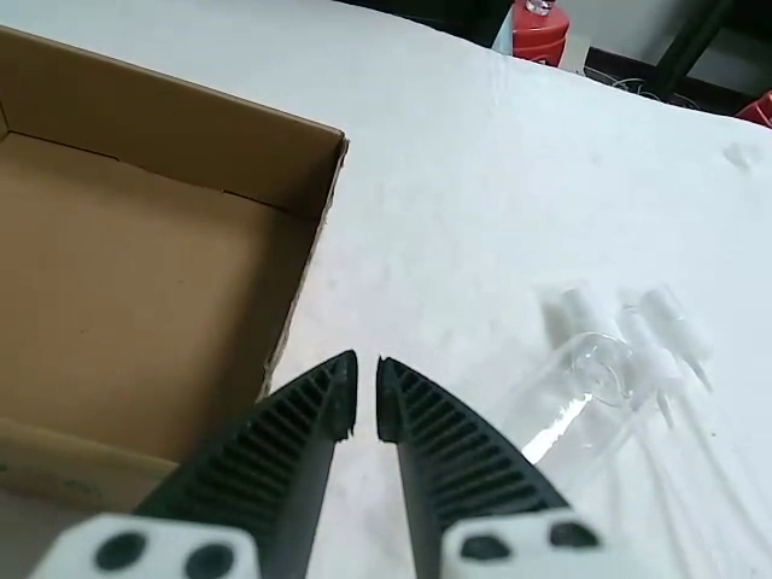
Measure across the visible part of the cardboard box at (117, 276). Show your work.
True size ≈ 16.0 cm
Edge pixels: (52, 496), (176, 80)
Size in pixels = √((176 - 52)² + (496 - 80)²) = 434 px
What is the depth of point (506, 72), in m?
0.403
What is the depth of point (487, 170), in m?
0.327
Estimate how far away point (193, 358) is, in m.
0.208
